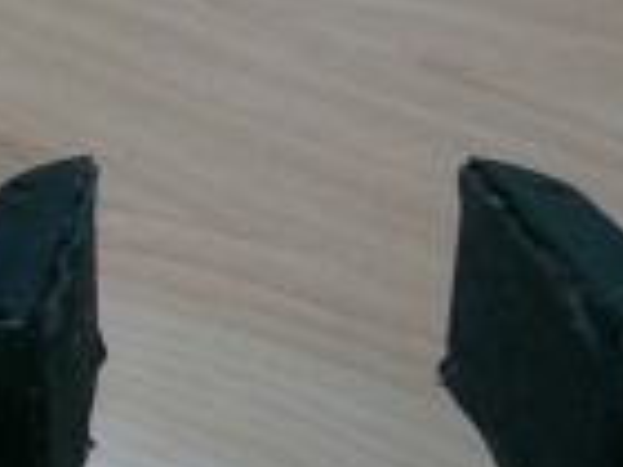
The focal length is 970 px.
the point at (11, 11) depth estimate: 351 millimetres
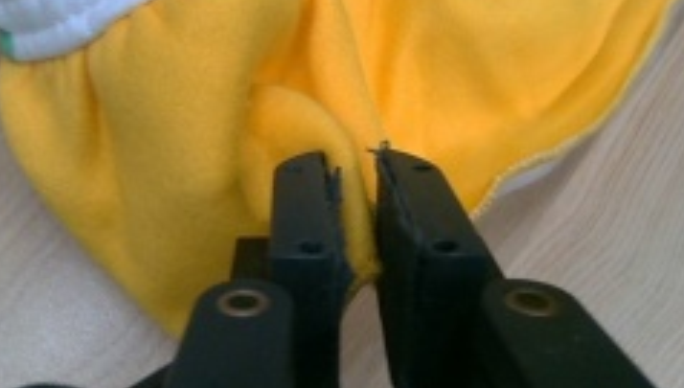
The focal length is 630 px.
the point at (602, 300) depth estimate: 156 millimetres
